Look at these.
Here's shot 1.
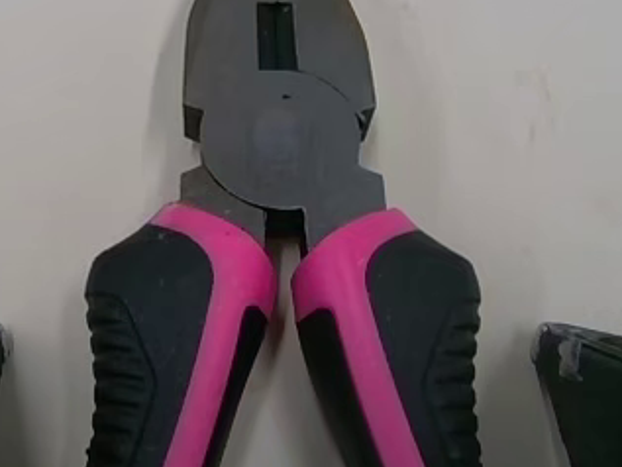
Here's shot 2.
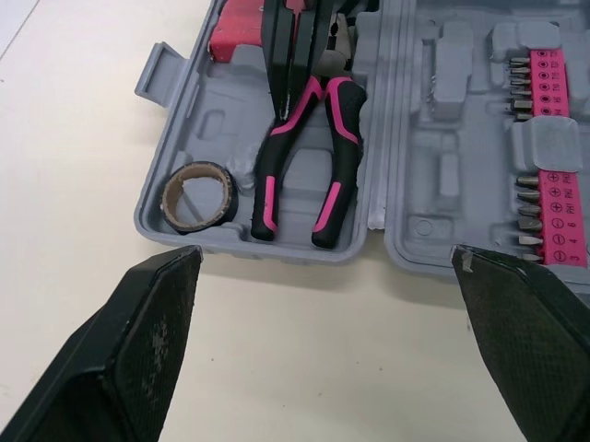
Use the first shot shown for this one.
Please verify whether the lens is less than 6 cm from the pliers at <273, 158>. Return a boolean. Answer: False
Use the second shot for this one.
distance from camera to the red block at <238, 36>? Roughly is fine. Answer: 23 cm
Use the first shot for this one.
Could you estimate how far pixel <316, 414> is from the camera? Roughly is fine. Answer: 10 cm
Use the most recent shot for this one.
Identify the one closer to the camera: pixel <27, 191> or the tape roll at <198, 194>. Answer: The tape roll at <198, 194>
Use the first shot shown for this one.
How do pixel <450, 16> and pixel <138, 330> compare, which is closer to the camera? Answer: Pixel <138, 330>
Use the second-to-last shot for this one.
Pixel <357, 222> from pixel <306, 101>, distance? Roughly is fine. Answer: 2 cm
